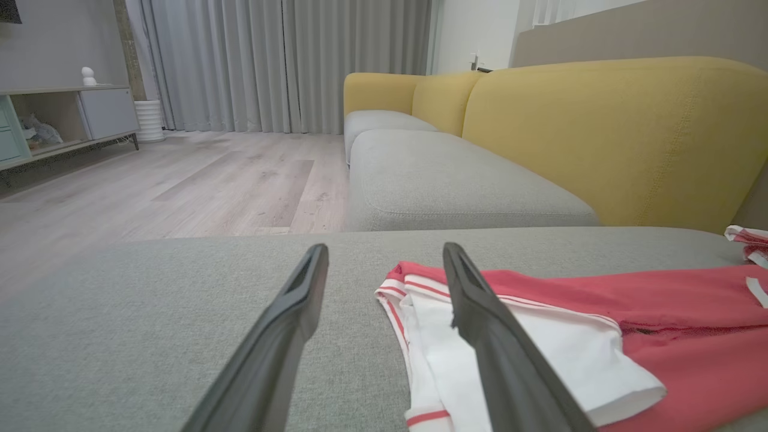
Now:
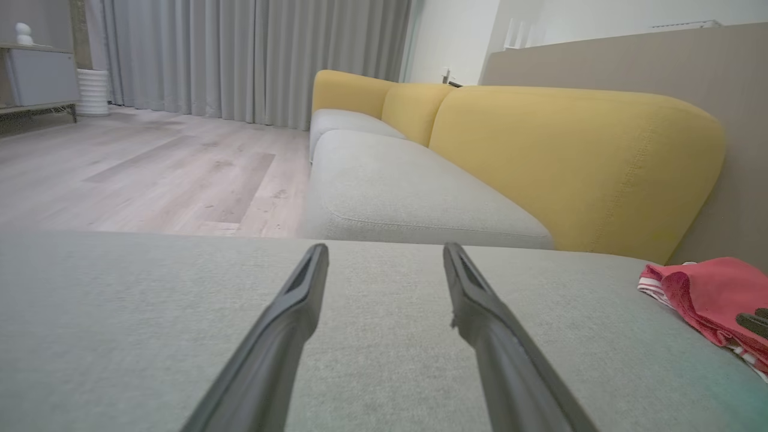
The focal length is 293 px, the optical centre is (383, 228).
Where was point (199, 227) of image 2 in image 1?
[255, 232]
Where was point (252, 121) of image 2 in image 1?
[289, 131]
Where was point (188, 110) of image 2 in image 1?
[232, 127]
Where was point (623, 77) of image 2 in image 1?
[664, 41]
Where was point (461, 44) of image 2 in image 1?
[487, 27]
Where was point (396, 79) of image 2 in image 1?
[423, 72]
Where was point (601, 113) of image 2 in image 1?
[639, 82]
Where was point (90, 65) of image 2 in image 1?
[144, 96]
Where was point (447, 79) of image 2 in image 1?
[476, 65]
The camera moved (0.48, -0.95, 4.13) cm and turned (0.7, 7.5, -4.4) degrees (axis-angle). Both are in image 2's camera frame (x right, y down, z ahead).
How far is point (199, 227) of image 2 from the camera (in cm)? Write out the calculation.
In image 1: (255, 232)
Lens distortion: small
With the camera's turn undone = (255, 232) rotated by (-0.7, -7.5, 4.4) degrees = (206, 224)
Parallax in x = 206 - 199 = 7 px, too small to triangulate
Depth by eye ≈ 104.7 cm
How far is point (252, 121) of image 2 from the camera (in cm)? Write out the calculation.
In image 1: (289, 131)
Lens distortion: small
With the camera's turn undone = (289, 131) rotated by (-0.7, -7.5, 4.4) degrees = (253, 121)
Parallax in x = 253 - 252 = 1 px, too small to triangulate
Depth by eye ≈ 323.9 cm
